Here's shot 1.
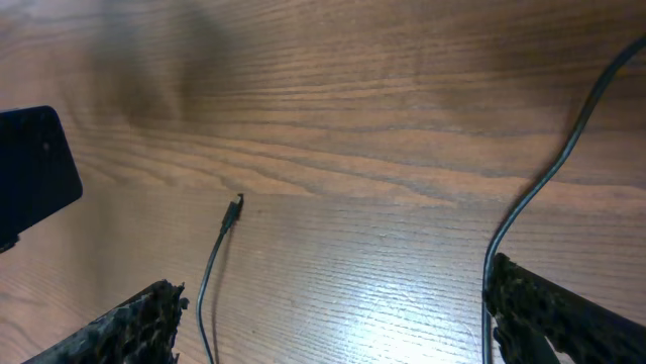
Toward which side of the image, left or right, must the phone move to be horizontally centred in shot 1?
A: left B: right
B

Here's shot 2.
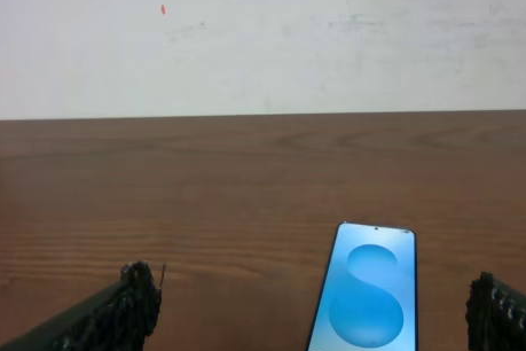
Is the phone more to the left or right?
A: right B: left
A

